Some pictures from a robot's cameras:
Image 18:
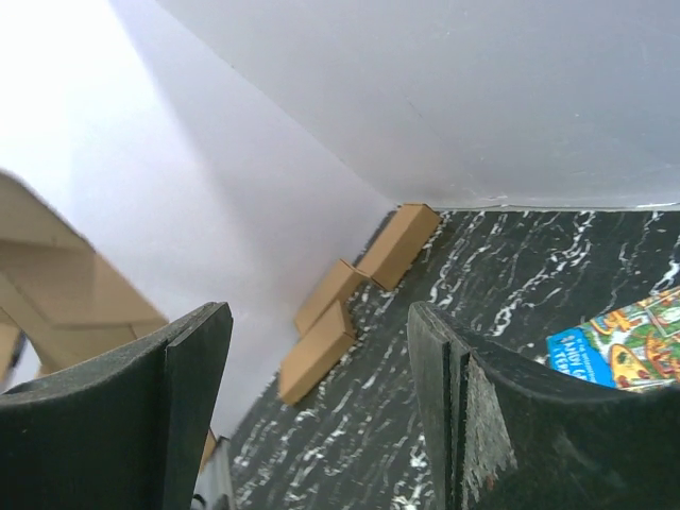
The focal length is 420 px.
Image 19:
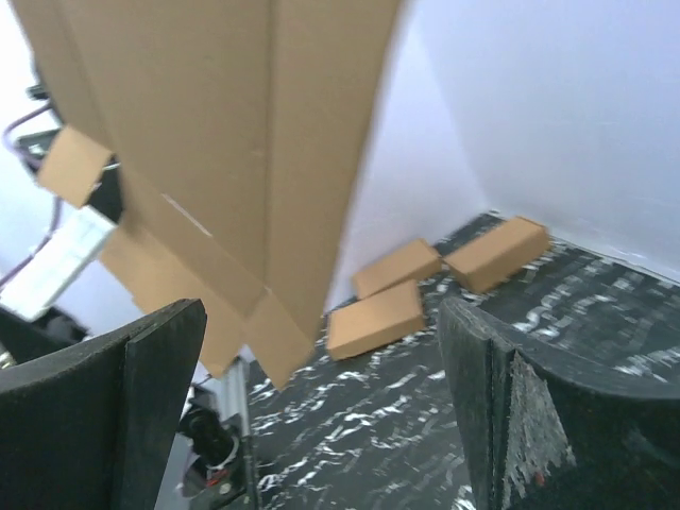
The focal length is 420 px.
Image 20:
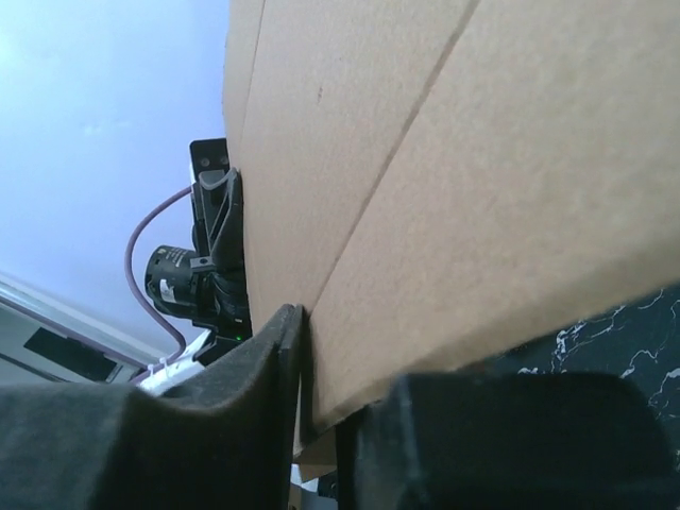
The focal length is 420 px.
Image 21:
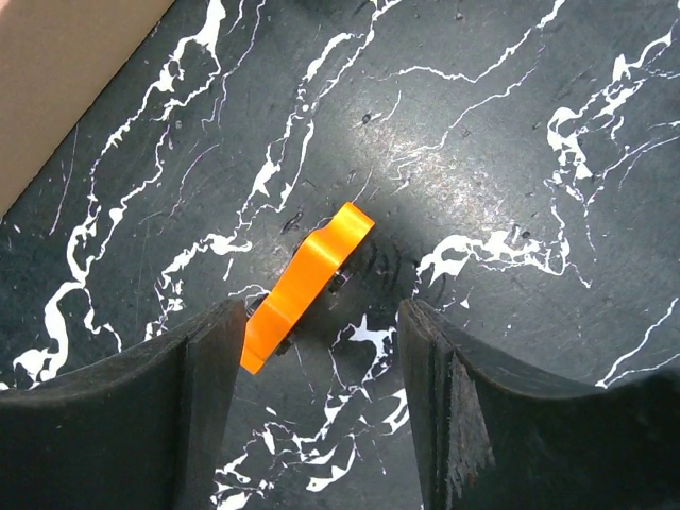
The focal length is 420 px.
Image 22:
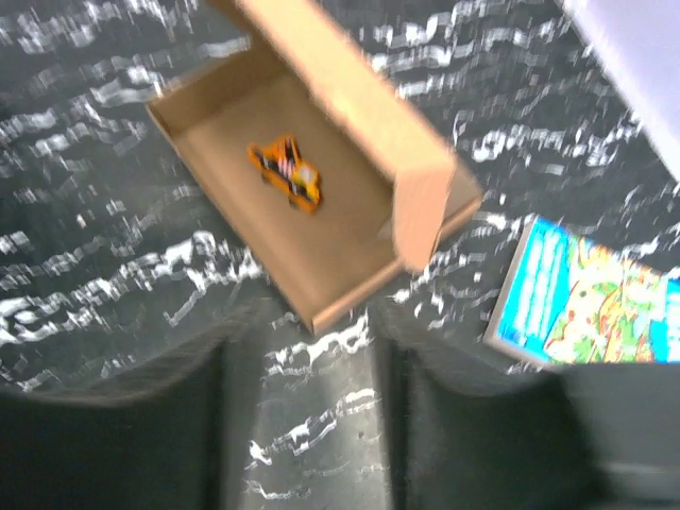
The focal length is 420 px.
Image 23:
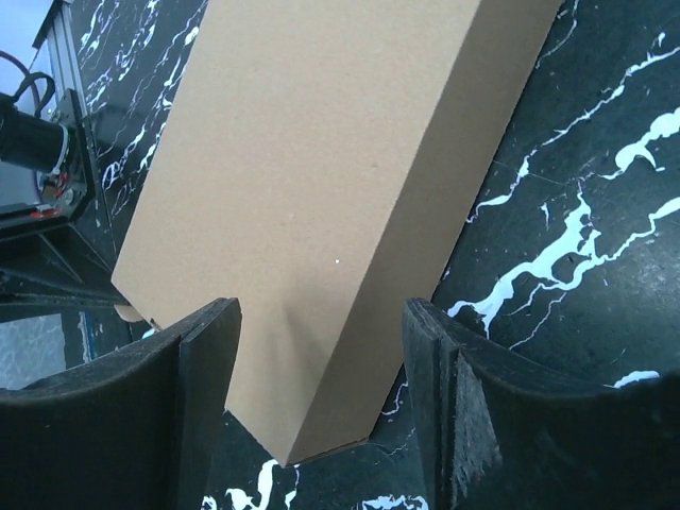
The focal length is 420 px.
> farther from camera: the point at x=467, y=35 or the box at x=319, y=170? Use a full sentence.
Of the two, the point at x=467, y=35 and the box at x=319, y=170, the farther is the box at x=319, y=170.
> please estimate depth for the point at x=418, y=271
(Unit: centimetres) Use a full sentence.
The point at x=418, y=271 appears at a camera distance of 17.7 cm.
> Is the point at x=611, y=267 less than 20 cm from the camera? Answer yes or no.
yes
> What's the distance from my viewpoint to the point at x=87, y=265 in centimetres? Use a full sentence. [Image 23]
From the look of it, the point at x=87, y=265 is 29.8 cm from the camera.
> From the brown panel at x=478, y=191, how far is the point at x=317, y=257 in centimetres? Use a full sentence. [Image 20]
The segment joining the brown panel at x=478, y=191 and the point at x=317, y=257 has a length of 7.8 cm.
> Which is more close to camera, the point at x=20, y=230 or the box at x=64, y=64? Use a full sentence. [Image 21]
Of the point at x=20, y=230 and the box at x=64, y=64, the one in front from the camera's view is the box at x=64, y=64.
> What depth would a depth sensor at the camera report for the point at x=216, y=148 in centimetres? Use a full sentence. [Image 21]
The point at x=216, y=148 appears at a camera distance of 19.6 cm.
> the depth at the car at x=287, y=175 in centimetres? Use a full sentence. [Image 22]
The distance from the camera to the car at x=287, y=175 is 40.5 cm.
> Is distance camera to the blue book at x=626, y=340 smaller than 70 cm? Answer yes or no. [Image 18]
yes
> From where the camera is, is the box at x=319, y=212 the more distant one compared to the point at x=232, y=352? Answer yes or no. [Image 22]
yes
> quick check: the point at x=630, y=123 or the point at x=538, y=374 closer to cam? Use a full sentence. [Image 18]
Of the point at x=630, y=123 and the point at x=538, y=374, the one in front from the camera's view is the point at x=538, y=374.
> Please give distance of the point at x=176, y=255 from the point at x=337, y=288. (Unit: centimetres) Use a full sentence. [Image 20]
Measured in 3D, the distance from the point at x=176, y=255 to the point at x=337, y=288 is 33.0 cm.
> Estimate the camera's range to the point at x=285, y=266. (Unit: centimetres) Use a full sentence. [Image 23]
Seen from the camera, the point at x=285, y=266 lies at a depth of 17.5 cm.
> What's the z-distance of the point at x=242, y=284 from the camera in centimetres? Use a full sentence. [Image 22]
Looking through the camera, the point at x=242, y=284 is about 39.3 cm away.
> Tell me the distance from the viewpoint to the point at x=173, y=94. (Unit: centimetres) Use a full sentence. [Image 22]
Measured from the camera, the point at x=173, y=94 is 39.0 cm away.
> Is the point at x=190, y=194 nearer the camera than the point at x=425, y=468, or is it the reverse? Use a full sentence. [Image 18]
Comparing the point at x=190, y=194 and the point at x=425, y=468, the smaller distance from the camera belongs to the point at x=425, y=468.
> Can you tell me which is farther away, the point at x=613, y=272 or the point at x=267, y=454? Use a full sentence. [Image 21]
Comparing how far the point at x=613, y=272 and the point at x=267, y=454 are from the camera, the farther is the point at x=267, y=454.
